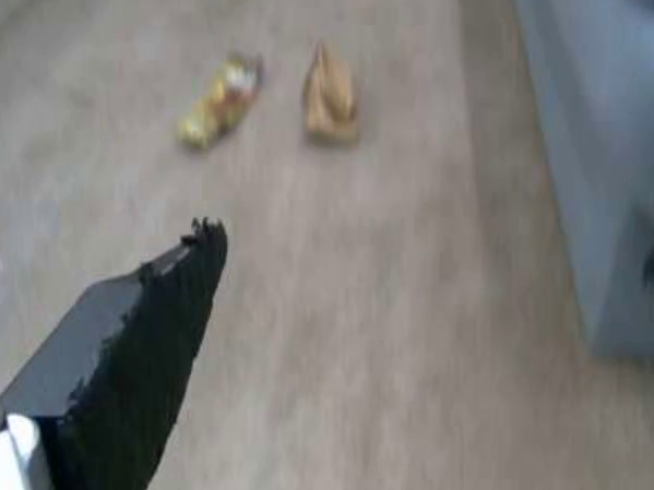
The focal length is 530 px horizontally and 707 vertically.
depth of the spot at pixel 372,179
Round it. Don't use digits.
Eighty centimetres
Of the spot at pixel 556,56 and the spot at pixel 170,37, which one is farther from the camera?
The spot at pixel 170,37
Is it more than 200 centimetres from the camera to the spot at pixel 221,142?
No
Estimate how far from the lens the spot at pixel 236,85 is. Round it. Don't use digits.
Ninety-eight centimetres
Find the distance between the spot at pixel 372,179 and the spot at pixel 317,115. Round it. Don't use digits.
Thirteen centimetres
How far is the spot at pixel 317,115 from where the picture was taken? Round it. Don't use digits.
Eighty-five centimetres
